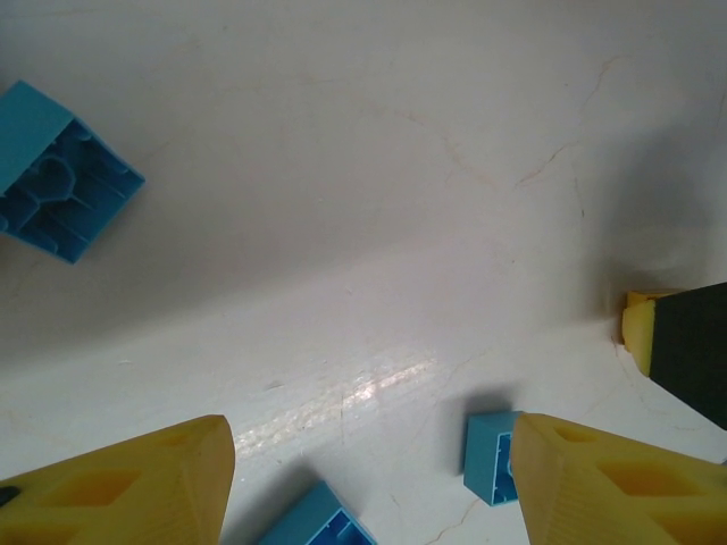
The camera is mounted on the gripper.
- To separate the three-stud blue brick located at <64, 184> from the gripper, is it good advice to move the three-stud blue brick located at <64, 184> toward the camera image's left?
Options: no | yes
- yes
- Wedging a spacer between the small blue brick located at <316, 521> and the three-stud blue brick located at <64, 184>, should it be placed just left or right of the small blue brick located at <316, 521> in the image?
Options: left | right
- left
